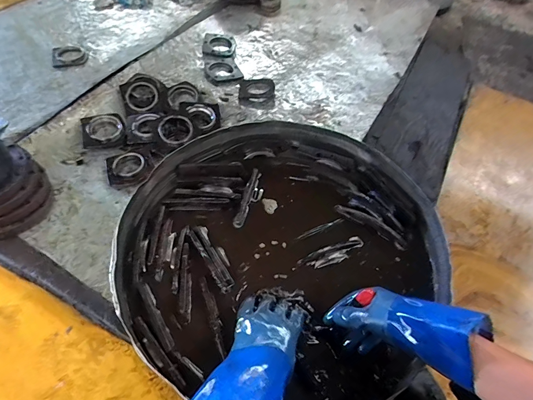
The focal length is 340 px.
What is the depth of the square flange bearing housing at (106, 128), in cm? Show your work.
Opposite edges: (81, 130), (125, 130)
True span ~ 16.0 cm
Span in the image = 125 - 81 = 44 px
Depth = focal length * true span / span in the image = 340 * 16.0 / 44 = 123.6 cm
